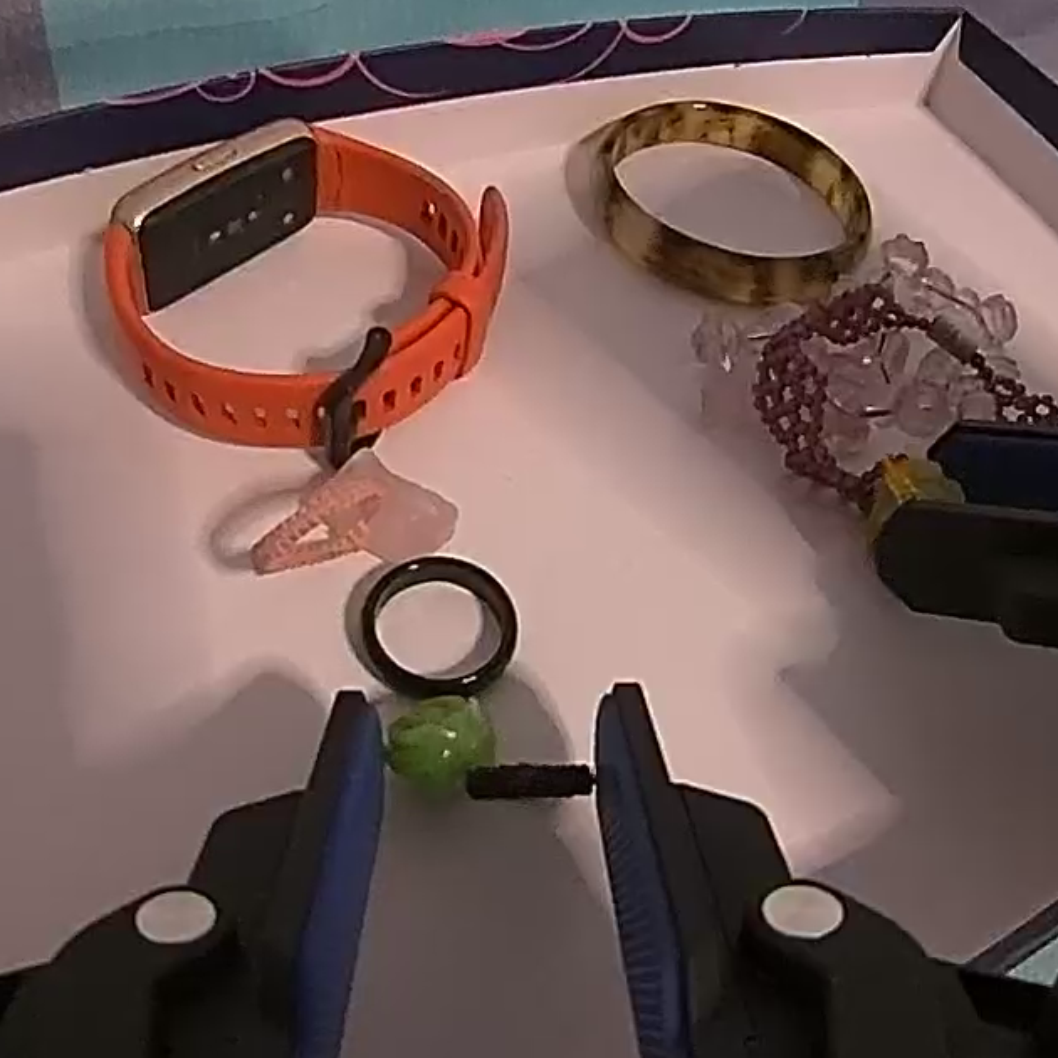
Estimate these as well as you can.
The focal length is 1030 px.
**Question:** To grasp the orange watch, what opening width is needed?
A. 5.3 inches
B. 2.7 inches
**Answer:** B.

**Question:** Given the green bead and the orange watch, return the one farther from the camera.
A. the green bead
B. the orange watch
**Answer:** B.

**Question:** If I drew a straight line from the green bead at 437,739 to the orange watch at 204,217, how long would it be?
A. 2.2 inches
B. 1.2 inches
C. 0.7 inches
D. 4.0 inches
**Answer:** D.

